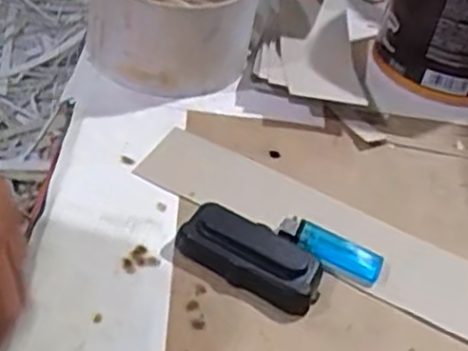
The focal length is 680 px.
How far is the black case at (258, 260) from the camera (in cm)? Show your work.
Opposite edges: (180, 227), (318, 298)
True size ≈ 11.6 cm
Size in the image = √((318 − 180)² + (298 − 227)²) = 155 px
Distance = focal length × true size ÷ size in the image = 680 × 11.6 ÷ 155 = 50.9 cm
